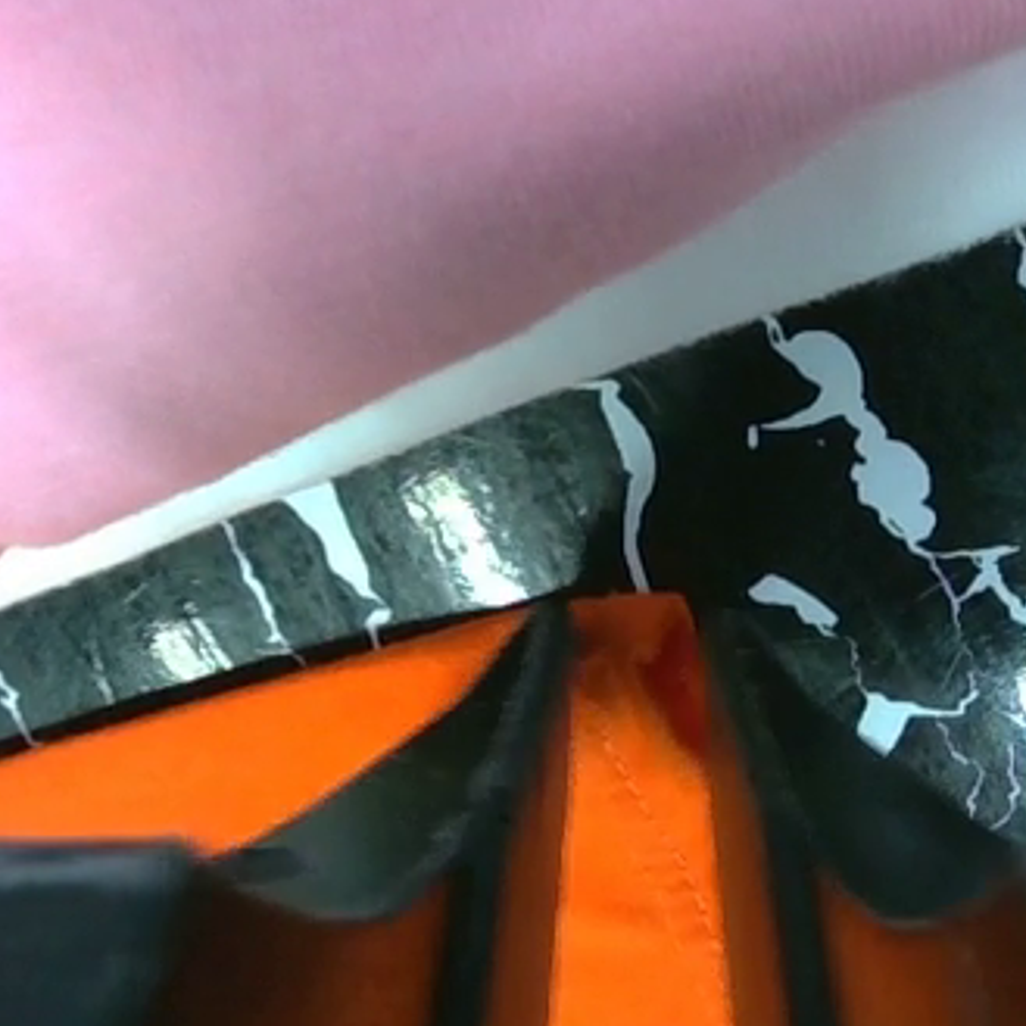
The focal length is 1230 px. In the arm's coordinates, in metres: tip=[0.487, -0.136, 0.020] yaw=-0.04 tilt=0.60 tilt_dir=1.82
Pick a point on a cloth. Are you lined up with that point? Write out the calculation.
Cloth: at (154, 88)
Where the gripper would land if lowered straight down: (640, 621)
Gap right in the picture ~ -0.010 m
Gap up in the picture ~ 0.063 m
Picture right, in the arm's axes = (cos(yaw), sin(yaw)) = (cos(-0.04), sin(-0.04)) = (0.999, -0.040)
Picture up, in the arm's axes = (-sin(yaw), cos(yaw)) = (0.040, 0.999)
Move = gap right * picture right + gap up * picture up = -0.010 * (0.999, -0.040) + 0.063 * (0.040, 0.999) = (-0.007, 0.063) m
Goal = tip + move = (0.487, -0.136) + (-0.007, 0.063) = (0.480, -0.073) m
Length of the move = sqrt((-0.007)**2 + 0.063**2) = 0.063 m
Lined up (within 0.02 m)? 0.063 >= 0.02, so no
